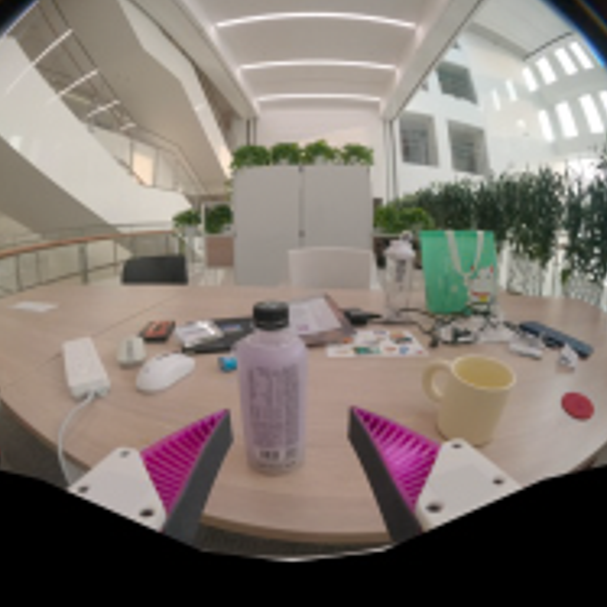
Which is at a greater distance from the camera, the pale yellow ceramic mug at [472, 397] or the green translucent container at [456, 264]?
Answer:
My answer is the green translucent container.
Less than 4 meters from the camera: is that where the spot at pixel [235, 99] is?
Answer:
No.
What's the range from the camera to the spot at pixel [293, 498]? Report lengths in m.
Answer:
It's about 0.218 meters away.
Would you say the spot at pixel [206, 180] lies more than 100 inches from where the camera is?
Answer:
Yes.
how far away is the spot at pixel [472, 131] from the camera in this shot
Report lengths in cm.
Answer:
The depth is 517.1 centimeters.
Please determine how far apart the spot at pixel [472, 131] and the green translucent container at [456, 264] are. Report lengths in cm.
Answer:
They're about 724.6 centimeters apart.
